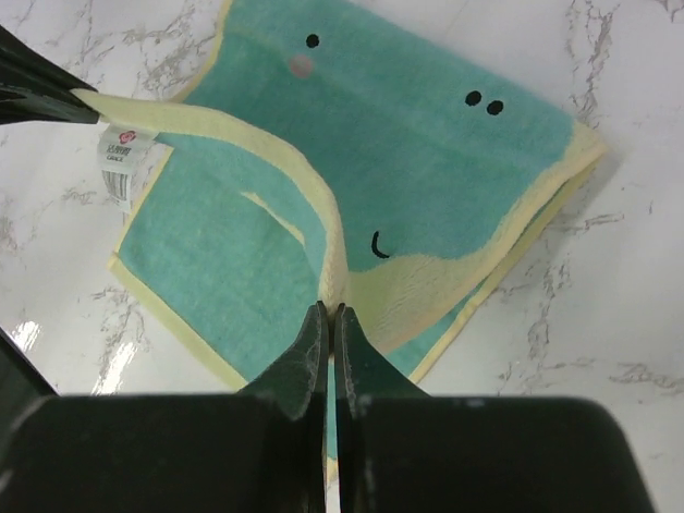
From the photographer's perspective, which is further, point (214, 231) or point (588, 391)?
point (214, 231)

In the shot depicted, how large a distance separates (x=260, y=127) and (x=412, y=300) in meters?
0.153

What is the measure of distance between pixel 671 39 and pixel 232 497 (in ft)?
0.964

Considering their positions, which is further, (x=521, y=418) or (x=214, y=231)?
(x=214, y=231)

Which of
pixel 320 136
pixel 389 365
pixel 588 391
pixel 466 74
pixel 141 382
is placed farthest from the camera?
pixel 141 382

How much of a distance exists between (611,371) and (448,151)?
0.151 meters

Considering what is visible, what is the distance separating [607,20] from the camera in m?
0.232

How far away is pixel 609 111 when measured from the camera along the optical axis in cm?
23.1

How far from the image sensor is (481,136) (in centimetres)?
24.6

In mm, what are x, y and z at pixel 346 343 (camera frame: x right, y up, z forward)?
(1, -22, 107)

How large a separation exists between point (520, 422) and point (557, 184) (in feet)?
0.753

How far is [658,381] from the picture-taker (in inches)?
8.70

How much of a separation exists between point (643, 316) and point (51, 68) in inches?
12.55

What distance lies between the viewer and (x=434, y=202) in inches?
9.99

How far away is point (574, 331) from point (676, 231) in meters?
0.072

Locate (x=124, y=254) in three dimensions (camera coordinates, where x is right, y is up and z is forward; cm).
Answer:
(-17.5, 0.2, 34.1)

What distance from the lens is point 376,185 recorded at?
0.265m

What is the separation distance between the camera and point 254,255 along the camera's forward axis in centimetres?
29.8

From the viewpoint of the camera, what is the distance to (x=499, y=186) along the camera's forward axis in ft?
0.793

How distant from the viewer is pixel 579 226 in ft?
0.769

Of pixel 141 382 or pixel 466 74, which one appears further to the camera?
pixel 141 382

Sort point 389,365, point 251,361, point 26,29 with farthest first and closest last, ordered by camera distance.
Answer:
point 26,29, point 251,361, point 389,365

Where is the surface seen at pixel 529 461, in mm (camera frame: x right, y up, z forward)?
(14, -15, 31)
